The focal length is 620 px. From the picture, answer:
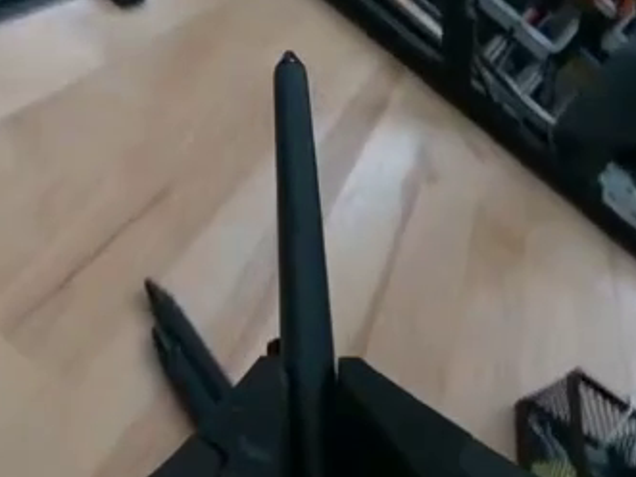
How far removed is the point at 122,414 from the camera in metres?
0.20

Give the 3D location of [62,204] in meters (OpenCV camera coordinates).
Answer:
(-0.103, -0.014, 0.241)

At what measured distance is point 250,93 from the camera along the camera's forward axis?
1.263 feet

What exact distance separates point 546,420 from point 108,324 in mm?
222

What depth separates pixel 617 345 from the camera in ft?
1.52

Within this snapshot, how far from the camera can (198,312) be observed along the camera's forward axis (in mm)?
248

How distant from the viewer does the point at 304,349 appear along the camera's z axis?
111 mm

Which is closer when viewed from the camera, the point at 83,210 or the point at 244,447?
the point at 244,447

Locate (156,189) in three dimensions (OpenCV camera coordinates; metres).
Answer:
(-0.075, -0.022, 0.280)

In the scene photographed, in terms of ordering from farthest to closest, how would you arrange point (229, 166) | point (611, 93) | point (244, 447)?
point (229, 166) → point (611, 93) → point (244, 447)

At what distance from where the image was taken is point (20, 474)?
0.17m

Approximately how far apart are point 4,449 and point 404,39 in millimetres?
492

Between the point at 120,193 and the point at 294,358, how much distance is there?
0.590ft

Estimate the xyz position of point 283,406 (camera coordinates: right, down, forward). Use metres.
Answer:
(-0.005, 0.023, 0.082)

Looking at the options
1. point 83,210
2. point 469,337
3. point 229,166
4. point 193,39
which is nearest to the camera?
point 83,210

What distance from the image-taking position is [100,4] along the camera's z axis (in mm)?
351

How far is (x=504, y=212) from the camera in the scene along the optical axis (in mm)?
496

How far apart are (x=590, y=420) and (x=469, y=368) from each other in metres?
0.06

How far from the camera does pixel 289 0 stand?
0.52 meters

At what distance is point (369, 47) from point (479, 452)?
523mm

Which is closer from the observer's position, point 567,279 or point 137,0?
point 137,0

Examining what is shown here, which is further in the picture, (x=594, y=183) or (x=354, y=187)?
(x=594, y=183)

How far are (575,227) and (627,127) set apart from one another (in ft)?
1.27
